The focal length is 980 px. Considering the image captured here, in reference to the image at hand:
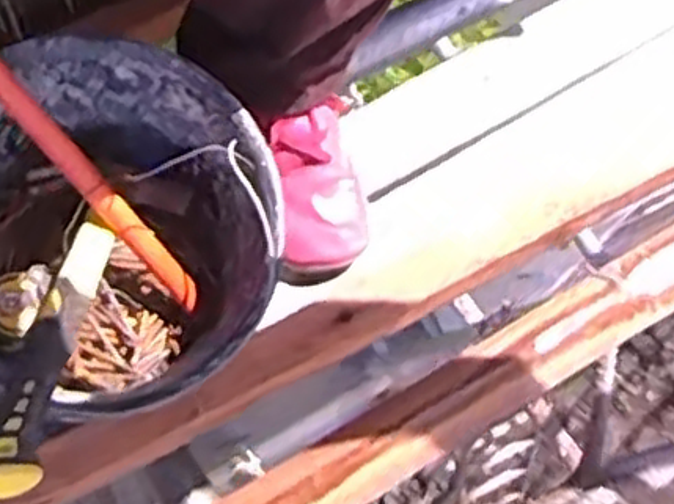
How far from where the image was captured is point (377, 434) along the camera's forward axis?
78.6 cm

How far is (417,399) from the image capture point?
0.798 m

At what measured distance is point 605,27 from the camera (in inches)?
37.73

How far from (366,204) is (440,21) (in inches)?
8.32

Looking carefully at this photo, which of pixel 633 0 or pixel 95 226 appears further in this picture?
pixel 633 0

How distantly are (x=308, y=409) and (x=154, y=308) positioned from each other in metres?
0.174

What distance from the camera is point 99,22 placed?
93.9cm

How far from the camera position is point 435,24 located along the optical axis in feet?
3.084

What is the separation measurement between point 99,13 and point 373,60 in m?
0.267

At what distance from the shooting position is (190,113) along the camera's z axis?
74.0 cm

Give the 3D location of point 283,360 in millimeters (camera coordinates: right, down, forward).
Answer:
(-41, 84, 760)

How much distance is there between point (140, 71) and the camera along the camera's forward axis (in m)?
0.721

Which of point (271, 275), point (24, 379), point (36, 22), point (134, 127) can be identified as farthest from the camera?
point (36, 22)

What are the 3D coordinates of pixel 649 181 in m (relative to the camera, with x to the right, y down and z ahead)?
(0.265, -0.060, 0.843)

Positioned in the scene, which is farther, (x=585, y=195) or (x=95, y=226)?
(x=585, y=195)

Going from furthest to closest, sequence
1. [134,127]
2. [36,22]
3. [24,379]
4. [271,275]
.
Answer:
[36,22]
[134,127]
[271,275]
[24,379]

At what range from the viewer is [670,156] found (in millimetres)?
859

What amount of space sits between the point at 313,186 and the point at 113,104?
0.176 m

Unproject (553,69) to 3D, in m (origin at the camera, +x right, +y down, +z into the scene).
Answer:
(0.206, -0.173, 0.938)

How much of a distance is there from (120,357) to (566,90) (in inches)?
18.70

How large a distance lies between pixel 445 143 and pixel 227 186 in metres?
0.236

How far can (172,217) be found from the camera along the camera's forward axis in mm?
811

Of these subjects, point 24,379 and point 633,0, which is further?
point 633,0
